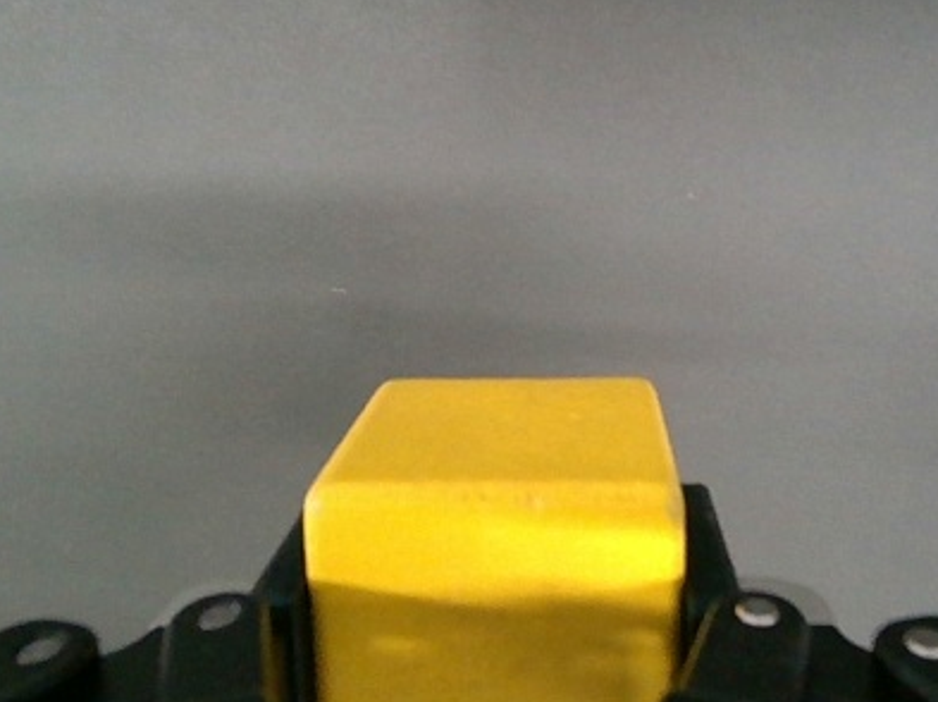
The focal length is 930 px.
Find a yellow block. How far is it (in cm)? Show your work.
Position in the image: (495, 524)
Opposite edges: (311, 583), (679, 583)
Apparent span = 679 − 311 = 368 px
Real span ≈ 4.9 cm
Distance from the camera = focal length × real span / apparent span = 930 × 4.9 / 368 = 12.4 cm
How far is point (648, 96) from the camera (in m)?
0.354
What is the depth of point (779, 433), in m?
0.374
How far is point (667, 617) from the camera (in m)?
0.120
